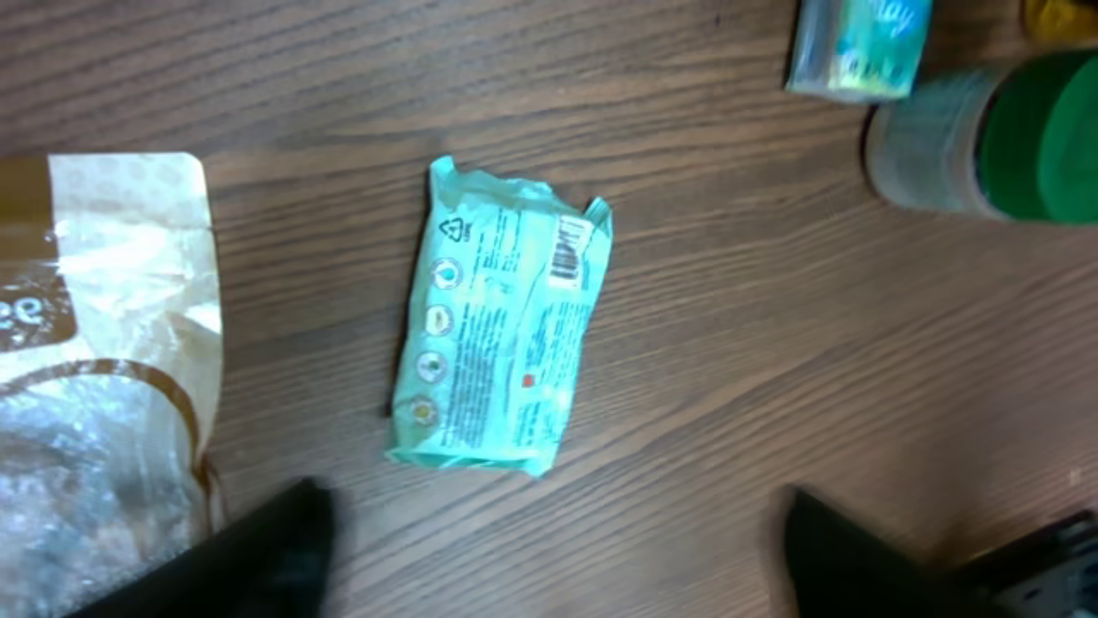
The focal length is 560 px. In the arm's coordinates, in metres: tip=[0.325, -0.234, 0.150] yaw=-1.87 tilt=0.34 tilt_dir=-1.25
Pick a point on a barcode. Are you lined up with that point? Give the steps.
Barcode: pixel (573, 229)
Where the gripper would land: (453, 311)
Gap right in the picture ≈ 0.050 m
Gap up in the picture ≈ 0.031 m
Picture right, in the arm's axes = (cos(yaw), sin(yaw)) = (cos(-1.87), sin(-1.87)) = (-0.295, -0.956)
Picture up, in the arm's axes = (-sin(yaw), cos(yaw)) = (0.956, -0.295)
Move = gap right × picture right + gap up × picture up = 0.050 × (-0.295, -0.956) + 0.031 × (0.956, -0.295) = (0.015, -0.057) m
New position = tip + move = (0.325, -0.234) + (0.015, -0.057) = (0.340, -0.291) m
Length of the move = √(0.015² + (-0.057)²) = 0.059 m
Lined up (within 0.02 m)? 0.059 ≥ 0.02, so no
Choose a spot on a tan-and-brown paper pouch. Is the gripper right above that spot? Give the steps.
Tan-and-brown paper pouch: pixel (108, 258)
Where the gripper would land: (453, 311)
Gap right in the picture ≈ -0.116 m
Gap up in the picture ≈ 0.025 m
Picture right, in the arm's axes = (cos(yaw), sin(yaw)) = (cos(-1.87), sin(-1.87)) = (-0.295, -0.956)
Picture up, in the arm's axes = (-sin(yaw), cos(yaw)) = (0.956, -0.295)
Move = gap right × picture right + gap up × picture up = -0.116 × (-0.295, -0.956) + 0.025 × (0.956, -0.295) = (0.058, 0.104) m
New position = tip + move = (0.325, -0.234) + (0.058, 0.104) = (0.383, -0.130) m
Length of the move = √(0.058² + 0.104²) = 0.119 m
Lined up (within 0.02 m)? 0.119 ≥ 0.02, so no
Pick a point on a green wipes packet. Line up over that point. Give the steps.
Green wipes packet: pixel (517, 251)
Where the gripper would land: (453, 311)
Gap right in the picture ≈ 0.025 m
Gap up in the picture ≈ 0.023 m
Picture right, in the arm's axes = (cos(yaw), sin(yaw)) = (cos(-1.87), sin(-1.87)) = (-0.295, -0.956)
Picture up, in the arm's axes = (-sin(yaw), cos(yaw)) = (0.956, -0.295)
Move = gap right × picture right + gap up × picture up = 0.025 × (-0.295, -0.956) + 0.023 × (0.956, -0.295) = (0.015, -0.031) m
New position = tip + move = (0.325, -0.234) + (0.015, -0.031) = (0.340, -0.265) m
Length of the move = √(0.015² + (-0.031)²) = 0.034 m
Already lined up (within 0.02 m)? 0.034 ≥ 0.02, so no
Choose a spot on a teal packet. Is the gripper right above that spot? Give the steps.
Teal packet: pixel (860, 43)
Where the gripper would land: (453, 311)
Gap right in the picture ≈ 0.171 m
Gap up in the picture ≈ 0.107 m
Picture right, in the arm's axes = (cos(yaw), sin(yaw)) = (cos(-1.87), sin(-1.87)) = (-0.295, -0.956)
Picture up, in the arm's axes = (-sin(yaw), cos(yaw)) = (0.956, -0.295)
Move = gap right × picture right + gap up × picture up = 0.171 × (-0.295, -0.956) + 0.107 × (0.956, -0.295) = (0.052, -0.195) m
New position = tip + move = (0.325, -0.234) + (0.052, -0.195) = (0.377, -0.429) m
Length of the move = √(0.052² + (-0.195)²) = 0.202 m
Lined up (within 0.02 m)? 0.202 ≥ 0.02, so no
